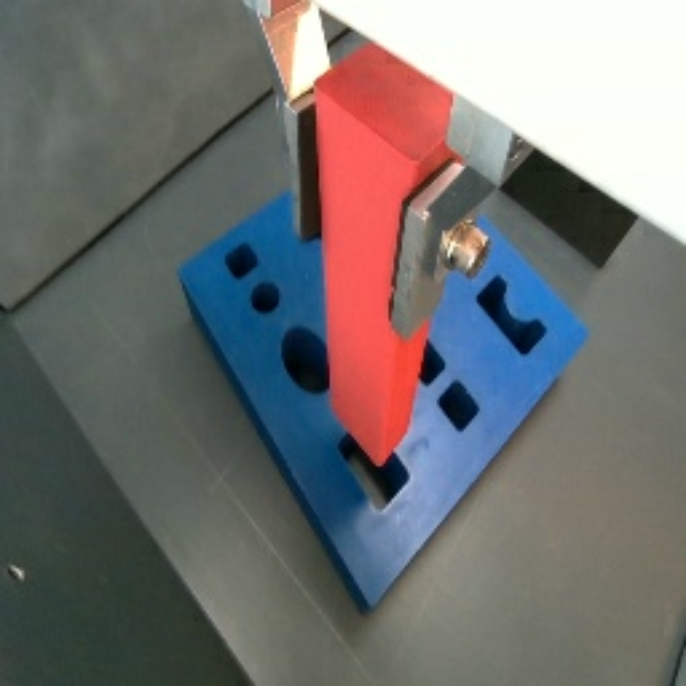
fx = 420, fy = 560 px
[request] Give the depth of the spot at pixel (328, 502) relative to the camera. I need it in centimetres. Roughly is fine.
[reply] ~26 centimeters
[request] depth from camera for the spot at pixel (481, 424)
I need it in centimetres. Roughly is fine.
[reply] ~29 centimeters
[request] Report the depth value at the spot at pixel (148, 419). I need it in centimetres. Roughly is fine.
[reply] ~33 centimeters
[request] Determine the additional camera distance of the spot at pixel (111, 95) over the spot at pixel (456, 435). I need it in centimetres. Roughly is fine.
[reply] ~10 centimeters
